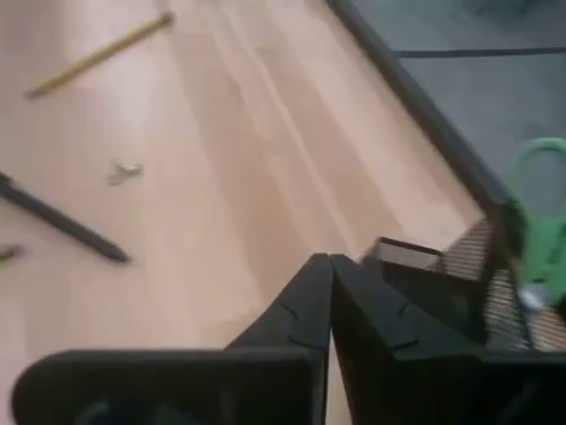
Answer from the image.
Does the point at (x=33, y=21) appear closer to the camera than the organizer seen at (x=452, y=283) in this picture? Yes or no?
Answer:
no
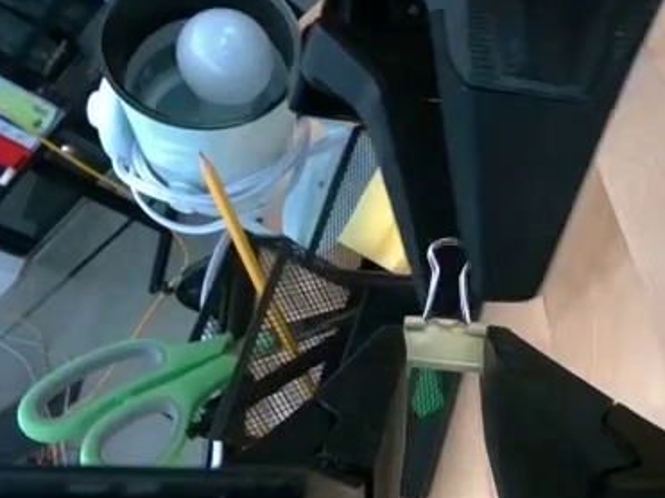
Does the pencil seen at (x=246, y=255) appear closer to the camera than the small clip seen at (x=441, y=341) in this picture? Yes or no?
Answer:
no
